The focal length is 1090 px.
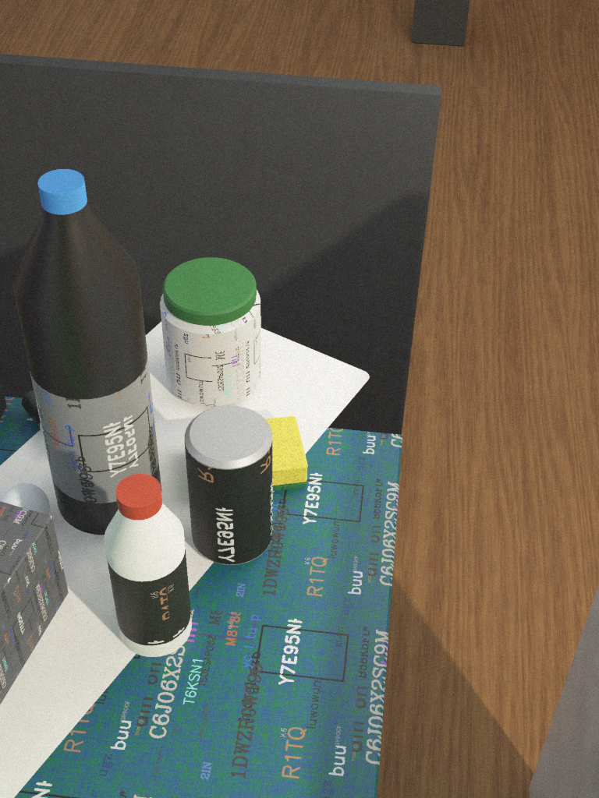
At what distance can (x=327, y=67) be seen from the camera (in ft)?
9.33

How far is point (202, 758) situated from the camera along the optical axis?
75.9 centimetres

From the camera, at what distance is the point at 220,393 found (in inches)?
39.08

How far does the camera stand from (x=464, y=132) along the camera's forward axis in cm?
262.0

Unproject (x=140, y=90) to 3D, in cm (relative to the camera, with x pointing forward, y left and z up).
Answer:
(116.9, 17.0, 33.0)

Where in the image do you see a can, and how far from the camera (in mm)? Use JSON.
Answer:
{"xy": [230, 483], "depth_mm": 807}

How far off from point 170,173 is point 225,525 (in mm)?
538

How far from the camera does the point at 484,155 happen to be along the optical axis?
2545 mm

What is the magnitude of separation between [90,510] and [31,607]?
0.11 metres

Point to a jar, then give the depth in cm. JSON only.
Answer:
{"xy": [211, 331], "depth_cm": 94.3}

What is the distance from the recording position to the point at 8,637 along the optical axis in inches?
30.39

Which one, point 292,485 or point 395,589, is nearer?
point 292,485

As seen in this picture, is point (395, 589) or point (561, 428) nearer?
point (395, 589)

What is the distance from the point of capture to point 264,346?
3.521 feet

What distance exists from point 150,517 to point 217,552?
144 mm

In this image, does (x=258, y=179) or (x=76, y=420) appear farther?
(x=258, y=179)

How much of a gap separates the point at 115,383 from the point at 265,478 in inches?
5.28

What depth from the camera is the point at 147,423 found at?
0.85 m

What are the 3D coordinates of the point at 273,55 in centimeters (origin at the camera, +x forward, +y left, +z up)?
(288.5, 6.9, 90.6)
